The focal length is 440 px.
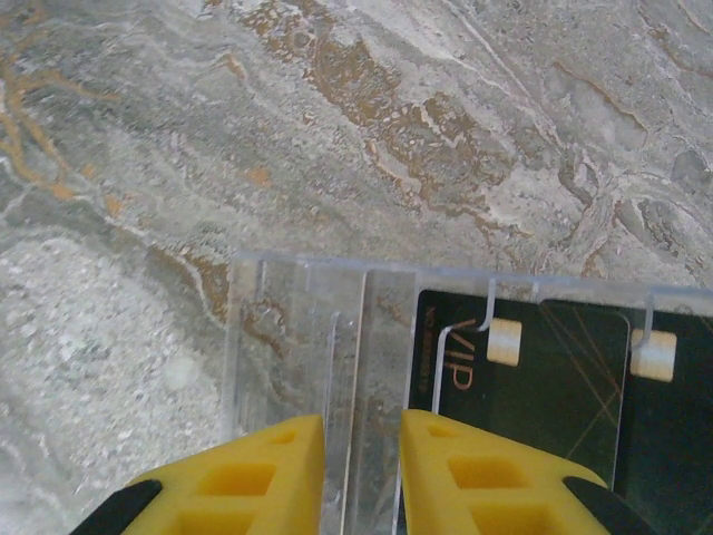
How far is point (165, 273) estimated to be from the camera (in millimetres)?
148

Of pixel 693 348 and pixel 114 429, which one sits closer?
pixel 693 348

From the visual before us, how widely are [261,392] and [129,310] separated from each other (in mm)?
54

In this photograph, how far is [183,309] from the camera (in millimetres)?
151

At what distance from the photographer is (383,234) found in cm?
17.5

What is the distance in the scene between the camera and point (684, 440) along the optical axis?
95 mm

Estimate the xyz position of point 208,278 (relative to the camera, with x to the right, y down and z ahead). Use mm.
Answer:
(-53, 4, 153)

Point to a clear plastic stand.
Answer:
(289, 323)

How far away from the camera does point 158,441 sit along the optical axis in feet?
0.493

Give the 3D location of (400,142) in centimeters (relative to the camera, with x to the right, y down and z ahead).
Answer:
(1.7, -5.1, 17.5)

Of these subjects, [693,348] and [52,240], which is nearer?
[693,348]

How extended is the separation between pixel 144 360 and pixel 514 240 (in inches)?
6.23

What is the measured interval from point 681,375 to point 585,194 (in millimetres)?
133

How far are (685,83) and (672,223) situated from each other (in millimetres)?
75

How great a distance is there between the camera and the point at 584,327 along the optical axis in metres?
0.101

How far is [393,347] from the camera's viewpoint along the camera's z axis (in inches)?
7.05

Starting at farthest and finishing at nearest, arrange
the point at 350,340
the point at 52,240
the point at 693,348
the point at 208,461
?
the point at 350,340 > the point at 52,240 > the point at 693,348 > the point at 208,461

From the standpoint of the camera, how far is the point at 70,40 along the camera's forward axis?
0.135 m
